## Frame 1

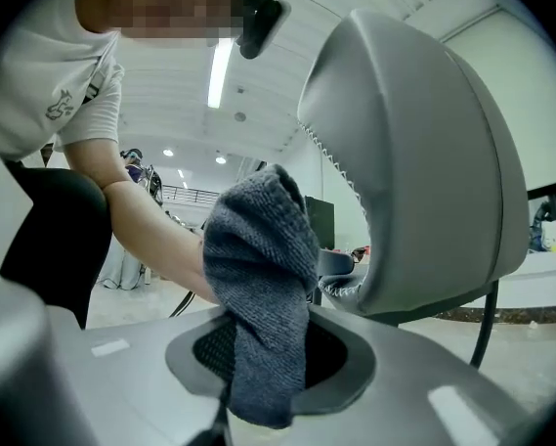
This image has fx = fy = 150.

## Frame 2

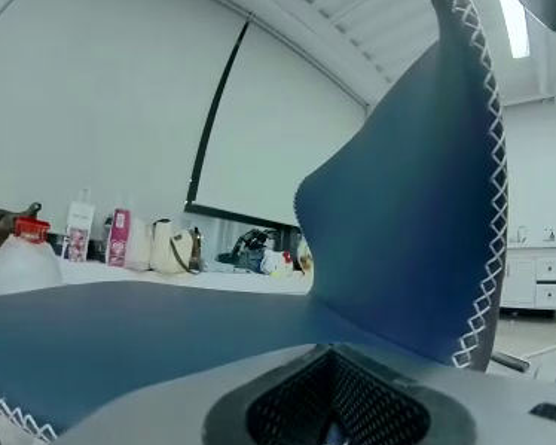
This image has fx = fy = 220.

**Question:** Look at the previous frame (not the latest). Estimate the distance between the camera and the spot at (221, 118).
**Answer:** 2.50 m

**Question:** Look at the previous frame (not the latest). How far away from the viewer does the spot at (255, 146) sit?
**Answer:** 3.35 m

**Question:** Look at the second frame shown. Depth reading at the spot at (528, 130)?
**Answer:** 1.68 m

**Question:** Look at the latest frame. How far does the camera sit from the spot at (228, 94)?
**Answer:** 1.67 m

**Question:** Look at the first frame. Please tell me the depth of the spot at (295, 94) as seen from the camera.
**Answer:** 2.05 m

